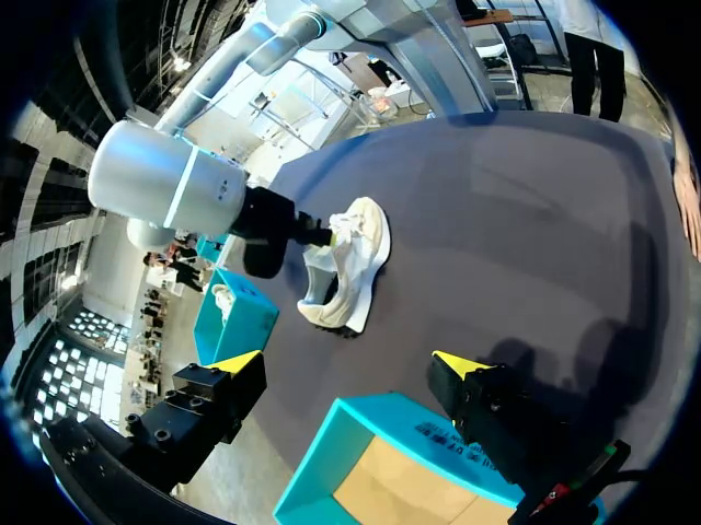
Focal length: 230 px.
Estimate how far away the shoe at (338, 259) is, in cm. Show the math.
True size ~ 13.7 cm
Edges: (307, 249), (376, 273)
Apparent size = sqrt((376 - 307)**2 + (273 - 249)**2) = 73 px
Distance from the camera = focal length * true size / apparent size = 230 * 13.7 / 73 = 43.2 cm
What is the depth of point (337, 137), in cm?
268.3
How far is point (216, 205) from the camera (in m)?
0.210
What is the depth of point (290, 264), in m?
0.685
